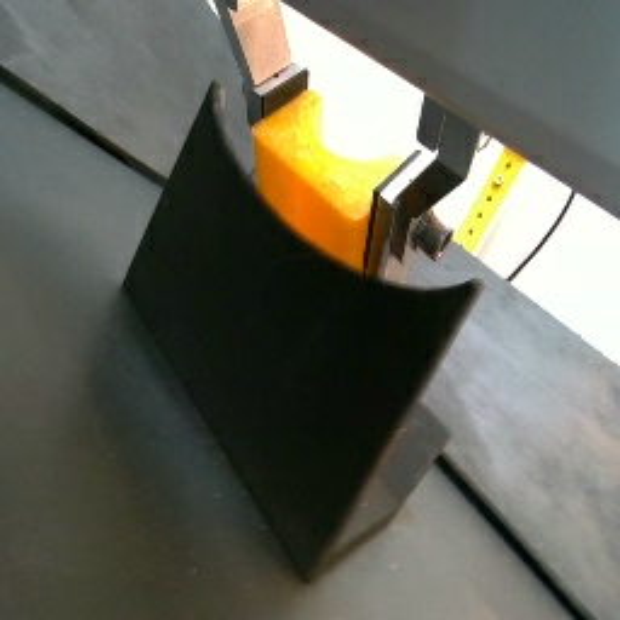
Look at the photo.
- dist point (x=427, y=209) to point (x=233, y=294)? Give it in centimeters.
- around 6.6 cm
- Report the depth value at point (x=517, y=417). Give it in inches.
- around 12.5 in
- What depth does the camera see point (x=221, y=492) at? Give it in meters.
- around 0.108 m
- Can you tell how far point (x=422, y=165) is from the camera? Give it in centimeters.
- around 10.5 cm
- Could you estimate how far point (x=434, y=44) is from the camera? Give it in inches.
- around 2.8 in
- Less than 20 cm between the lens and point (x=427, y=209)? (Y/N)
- Y
